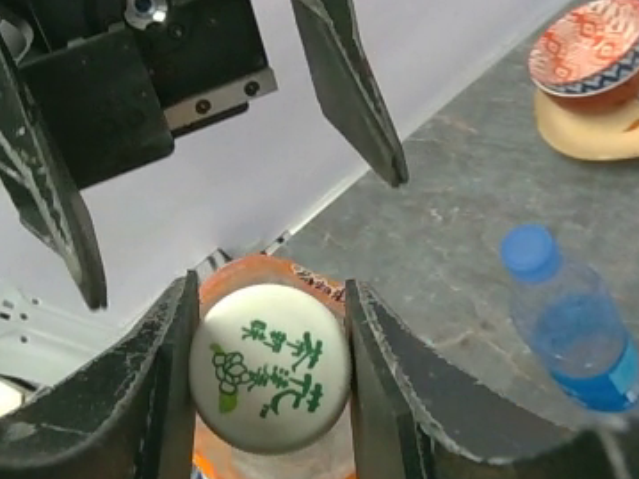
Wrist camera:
> Across the image, toward the white cap seen at column 271, row 357, which way does the blue cap seen at column 531, row 253 need to go? Left or right?
left
> Hey, can you tell me if the blue cap seen at column 531, row 253 is wider than 1.9 inches?
no
> Would getting the blue cap seen at column 531, row 253 to the white cap seen at column 271, row 357 involve moving it closer to the camera or farther from the camera?
closer
